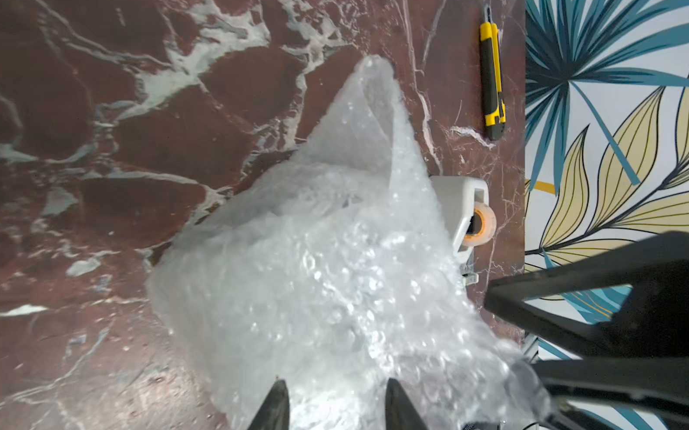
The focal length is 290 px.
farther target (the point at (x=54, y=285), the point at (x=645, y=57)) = point at (x=645, y=57)
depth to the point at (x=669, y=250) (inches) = 5
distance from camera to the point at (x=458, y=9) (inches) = 15
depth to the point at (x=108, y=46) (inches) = 6
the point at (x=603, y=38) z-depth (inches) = 20
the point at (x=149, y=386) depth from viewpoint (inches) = 6
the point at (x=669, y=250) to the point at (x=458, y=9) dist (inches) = 14
